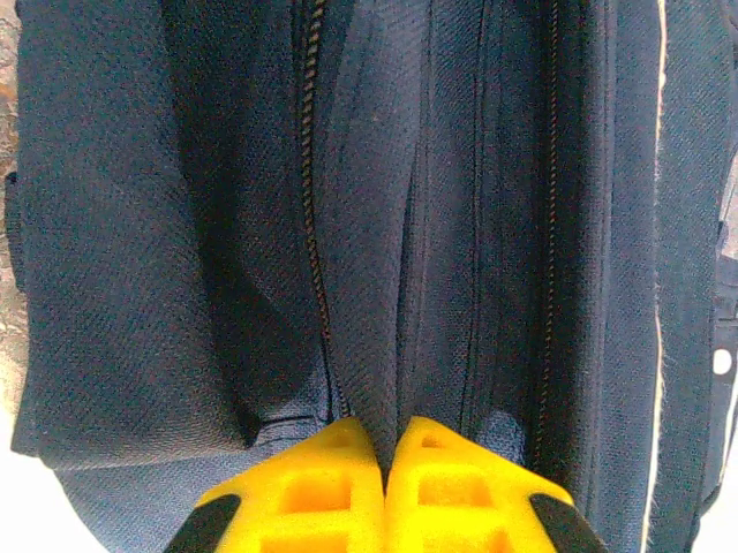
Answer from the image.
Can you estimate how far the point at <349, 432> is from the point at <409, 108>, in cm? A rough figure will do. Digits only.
6
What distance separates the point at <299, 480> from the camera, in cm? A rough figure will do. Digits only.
7
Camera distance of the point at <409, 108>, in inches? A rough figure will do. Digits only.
3
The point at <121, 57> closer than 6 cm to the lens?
No
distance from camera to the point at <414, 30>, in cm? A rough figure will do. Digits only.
7
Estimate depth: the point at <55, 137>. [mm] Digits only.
81
